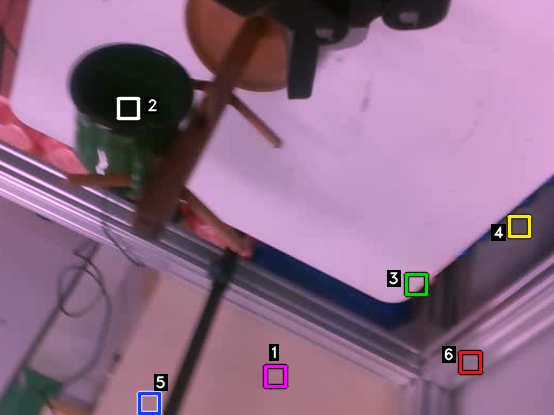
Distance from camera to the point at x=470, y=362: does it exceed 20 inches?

yes

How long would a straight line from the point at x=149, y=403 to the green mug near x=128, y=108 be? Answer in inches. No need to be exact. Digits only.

23

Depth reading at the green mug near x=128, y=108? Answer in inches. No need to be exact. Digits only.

18

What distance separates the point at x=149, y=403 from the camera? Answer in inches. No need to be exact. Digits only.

37

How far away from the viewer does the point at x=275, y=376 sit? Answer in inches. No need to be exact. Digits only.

40

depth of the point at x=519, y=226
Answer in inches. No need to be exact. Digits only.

40

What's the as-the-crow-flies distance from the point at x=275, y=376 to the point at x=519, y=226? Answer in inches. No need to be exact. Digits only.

18

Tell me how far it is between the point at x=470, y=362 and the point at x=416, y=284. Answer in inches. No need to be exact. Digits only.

7

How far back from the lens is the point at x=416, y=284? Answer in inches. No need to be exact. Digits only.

35

